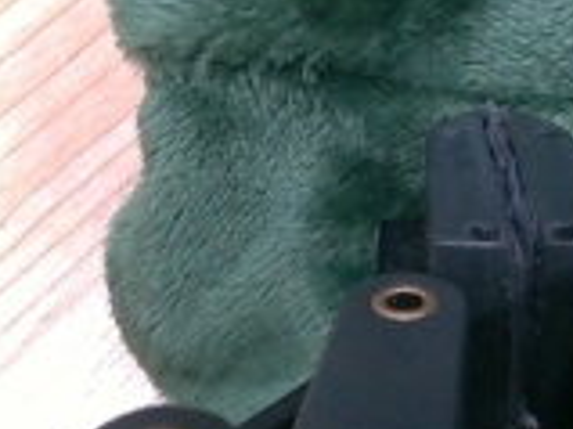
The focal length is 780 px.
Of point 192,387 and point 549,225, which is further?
point 192,387

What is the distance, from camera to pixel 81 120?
5.84 inches

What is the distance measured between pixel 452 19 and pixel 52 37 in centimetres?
8.6

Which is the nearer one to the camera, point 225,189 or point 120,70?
point 225,189

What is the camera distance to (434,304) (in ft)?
0.236

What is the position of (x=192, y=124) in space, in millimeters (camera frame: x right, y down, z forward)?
(-11, -11, 99)

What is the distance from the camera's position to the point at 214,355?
0.332ft

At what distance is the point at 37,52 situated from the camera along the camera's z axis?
15.3 centimetres

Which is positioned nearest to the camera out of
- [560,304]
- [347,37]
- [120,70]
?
[560,304]

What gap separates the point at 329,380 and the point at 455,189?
1.18 inches

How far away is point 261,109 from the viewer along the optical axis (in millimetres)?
99

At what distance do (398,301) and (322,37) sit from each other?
38mm

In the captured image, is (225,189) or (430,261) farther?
(225,189)

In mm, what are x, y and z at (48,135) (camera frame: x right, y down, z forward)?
(-42, -15, 147)

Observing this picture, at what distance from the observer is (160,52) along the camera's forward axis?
0.096m

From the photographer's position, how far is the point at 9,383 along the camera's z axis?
134 millimetres

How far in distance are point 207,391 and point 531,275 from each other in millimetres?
46

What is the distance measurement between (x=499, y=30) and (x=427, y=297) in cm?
4.2

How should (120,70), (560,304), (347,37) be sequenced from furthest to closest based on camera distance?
1. (120,70)
2. (347,37)
3. (560,304)

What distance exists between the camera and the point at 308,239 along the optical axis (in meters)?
0.099

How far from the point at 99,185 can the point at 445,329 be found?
90 mm

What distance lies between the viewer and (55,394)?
5.25 inches

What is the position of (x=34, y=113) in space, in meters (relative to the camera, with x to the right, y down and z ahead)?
(-0.045, -0.019, 0.149)
